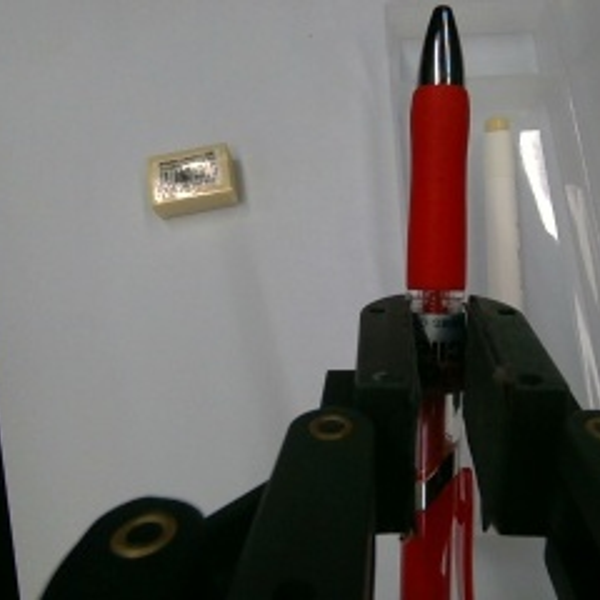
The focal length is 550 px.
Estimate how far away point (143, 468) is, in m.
0.191
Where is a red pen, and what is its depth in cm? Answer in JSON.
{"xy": [436, 188], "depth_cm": 9.2}
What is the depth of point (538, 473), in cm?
7.0
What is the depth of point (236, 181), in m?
0.227
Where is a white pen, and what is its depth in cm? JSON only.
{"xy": [498, 213], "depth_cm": 22.0}
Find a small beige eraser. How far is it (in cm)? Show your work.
Position in the image: (191, 178)
Edge pixels: (149, 190), (237, 172)
Size in the image = sqrt((237 - 149)^2 + (190 - 172)^2) = 90 px
Actual size ≈ 3.5 cm
Distance = focal length * actual size / size in the image = 550 * 3.5 / 90 = 21.4 cm
